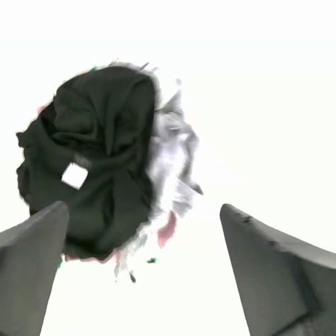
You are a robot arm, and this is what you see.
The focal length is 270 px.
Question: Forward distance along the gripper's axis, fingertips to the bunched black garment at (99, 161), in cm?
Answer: 11.3

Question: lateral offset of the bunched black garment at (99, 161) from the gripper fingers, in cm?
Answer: left by 5.2

